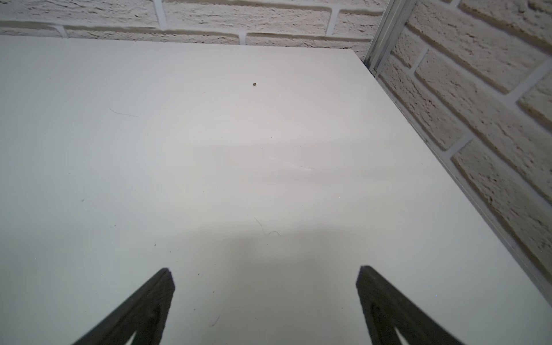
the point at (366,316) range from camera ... 3.5 inches.
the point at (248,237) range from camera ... 6.5 inches.
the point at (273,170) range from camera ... 8.3 inches.
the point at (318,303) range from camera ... 5.6 inches.
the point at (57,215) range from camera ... 6.4 inches.
